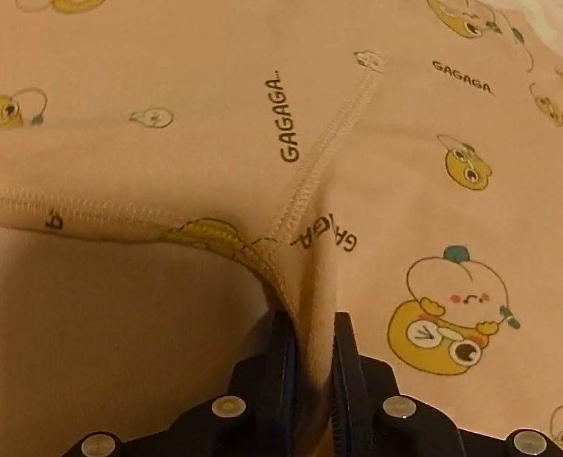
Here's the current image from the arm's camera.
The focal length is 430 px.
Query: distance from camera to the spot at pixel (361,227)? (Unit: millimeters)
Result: Around 127mm
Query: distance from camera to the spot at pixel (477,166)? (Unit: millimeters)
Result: Around 152mm
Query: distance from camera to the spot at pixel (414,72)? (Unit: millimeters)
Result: Around 161mm
